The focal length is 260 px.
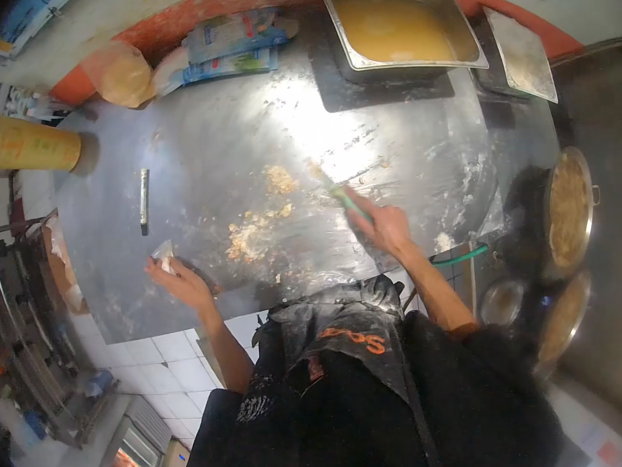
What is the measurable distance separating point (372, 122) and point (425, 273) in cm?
33.4

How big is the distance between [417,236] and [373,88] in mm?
356

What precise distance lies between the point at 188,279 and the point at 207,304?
6.5 cm

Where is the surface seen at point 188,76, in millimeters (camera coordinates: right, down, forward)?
(-268, -333, 421)

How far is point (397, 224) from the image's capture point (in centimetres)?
46.1

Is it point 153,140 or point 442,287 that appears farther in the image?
point 153,140

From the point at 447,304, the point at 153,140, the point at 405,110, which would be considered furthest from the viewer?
the point at 405,110

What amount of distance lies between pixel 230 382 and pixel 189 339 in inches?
52.44

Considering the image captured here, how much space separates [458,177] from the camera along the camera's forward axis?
550mm

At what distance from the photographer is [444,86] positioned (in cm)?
51.8

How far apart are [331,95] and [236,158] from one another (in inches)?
9.44

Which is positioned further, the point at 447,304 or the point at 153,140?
the point at 153,140

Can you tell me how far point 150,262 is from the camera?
487 millimetres

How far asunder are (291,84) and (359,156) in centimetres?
21.8

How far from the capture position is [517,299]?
2.595ft

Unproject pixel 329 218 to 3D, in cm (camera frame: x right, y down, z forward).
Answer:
(3.9, -3.1, 52.7)

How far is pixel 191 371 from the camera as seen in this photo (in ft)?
5.12

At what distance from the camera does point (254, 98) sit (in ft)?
1.58

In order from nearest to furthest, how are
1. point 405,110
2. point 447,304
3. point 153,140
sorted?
point 447,304
point 153,140
point 405,110

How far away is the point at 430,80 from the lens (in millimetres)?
509

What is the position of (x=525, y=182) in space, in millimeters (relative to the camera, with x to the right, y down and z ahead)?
(913, -224, 783)

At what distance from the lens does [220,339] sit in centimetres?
43.8
